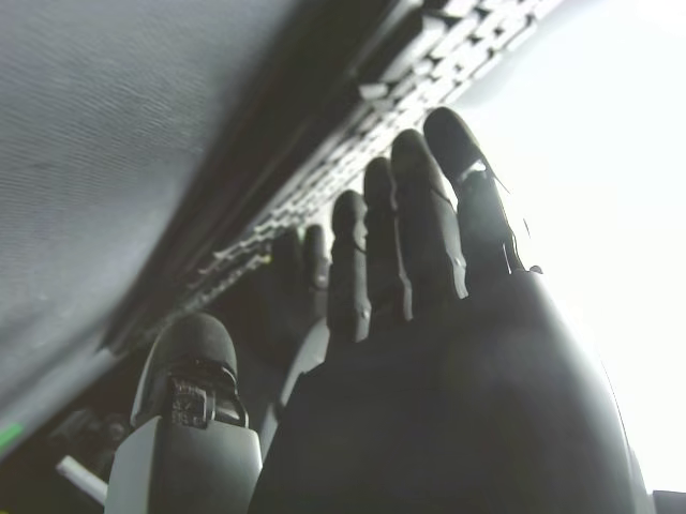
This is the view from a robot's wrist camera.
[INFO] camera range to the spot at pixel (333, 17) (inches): 3.4
